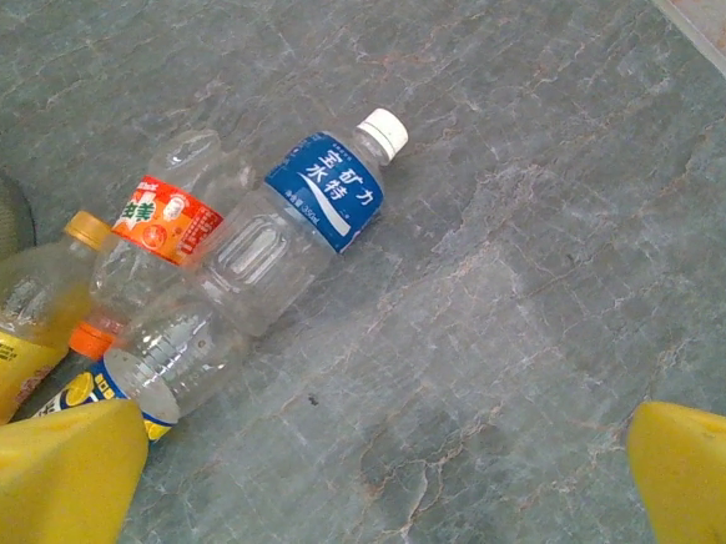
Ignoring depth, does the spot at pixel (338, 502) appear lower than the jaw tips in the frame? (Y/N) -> Y
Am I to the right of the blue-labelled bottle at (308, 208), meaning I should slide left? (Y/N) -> Y
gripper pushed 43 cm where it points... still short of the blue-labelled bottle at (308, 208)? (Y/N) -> N
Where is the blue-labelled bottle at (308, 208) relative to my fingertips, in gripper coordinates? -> 4.5 cm to the left, 3.4 cm down, 19.2 cm forward
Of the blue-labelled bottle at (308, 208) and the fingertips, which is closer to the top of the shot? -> the blue-labelled bottle at (308, 208)
